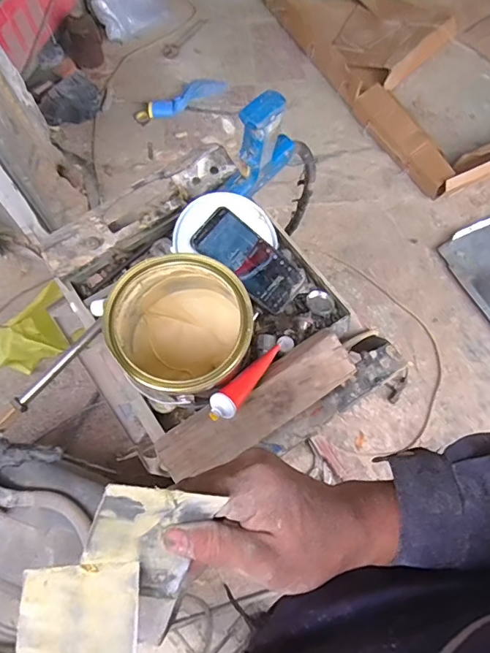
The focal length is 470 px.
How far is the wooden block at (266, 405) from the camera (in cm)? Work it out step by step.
Edge pixels: (165, 469), (346, 350)
Real size across the line of sight ≈ 27.3 cm
Apparent size = sqrt((346 - 165)^2 + (469 - 350)^2) = 217 px
Depth = focal length * real size / apparent size = 470 * 27.3 / 217 = 59.1 cm
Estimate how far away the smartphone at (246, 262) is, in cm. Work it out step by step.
Edge pixels: (204, 223), (293, 298)
Real size across the line of sight ≈ 16.5 cm
Apparent size = sqrt((293 - 204)^2 + (298 - 223)^2) = 116 px
Depth = focal length * real size / apparent size = 470 * 16.5 / 116 = 66.9 cm
